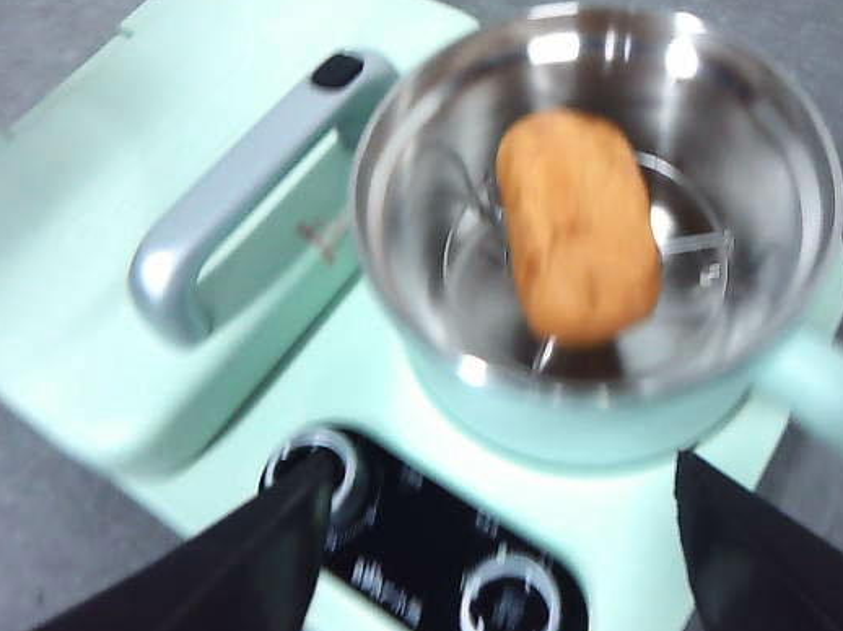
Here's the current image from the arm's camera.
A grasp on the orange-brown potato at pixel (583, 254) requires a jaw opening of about 48 millimeters.
